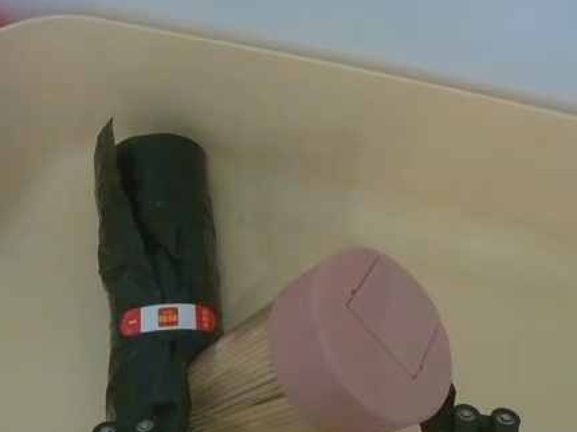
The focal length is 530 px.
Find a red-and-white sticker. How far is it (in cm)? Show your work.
Location: (145, 319)
Endpoints: (119, 321), (214, 316)
Span in the image = sqrt((214 - 119)^2 + (321 - 316)^2) = 95 px
Real span ≈ 3.6 cm
Distance from the camera = focal length * real span / span in the image = 530 * 3.6 / 95 = 20.1 cm
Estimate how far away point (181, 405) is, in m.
0.155
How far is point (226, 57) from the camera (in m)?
0.210
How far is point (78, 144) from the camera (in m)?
0.263
